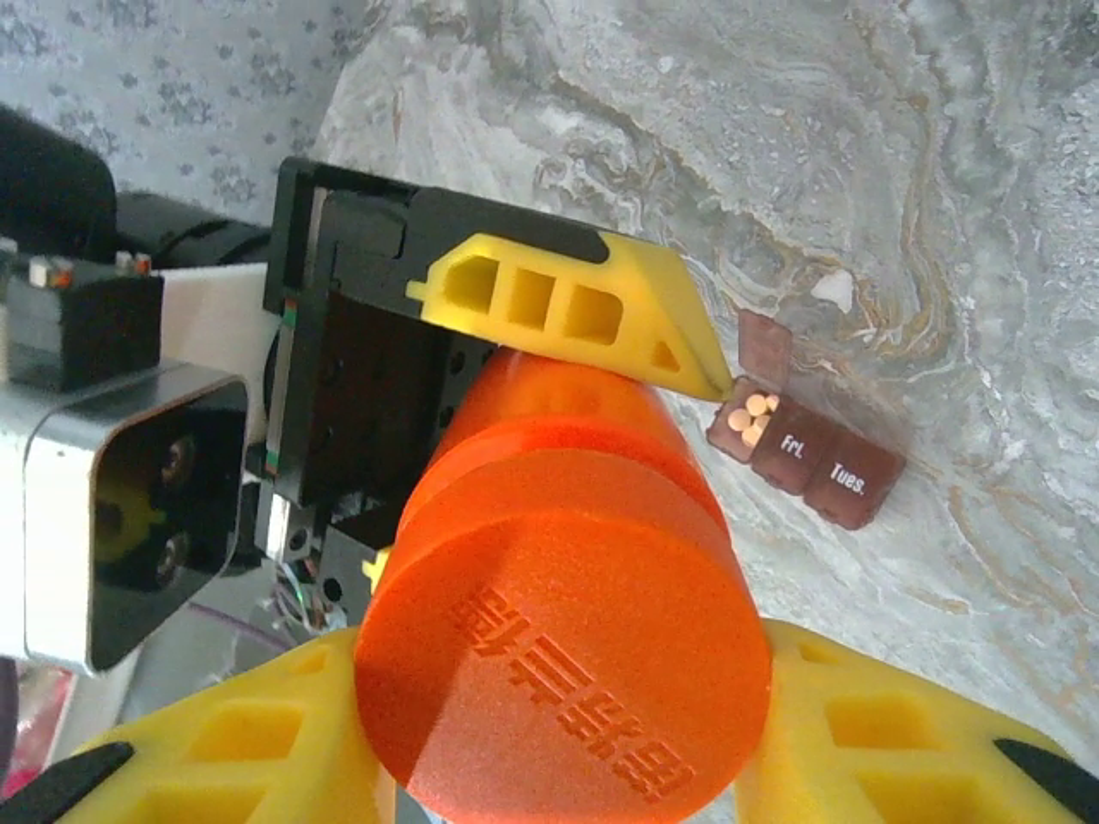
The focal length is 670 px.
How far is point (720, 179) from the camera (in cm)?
37.0
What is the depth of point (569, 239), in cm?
12.4
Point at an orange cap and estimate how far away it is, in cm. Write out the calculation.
Position in the image: (562, 656)
Opposite edges: (380, 587), (746, 587)
Apparent span = 746 - 380 = 366 px
True span ≈ 4.0 cm
Distance = focal length · true span / apparent span = 670 · 4.0 / 366 = 7.3 cm
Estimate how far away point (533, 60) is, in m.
0.470
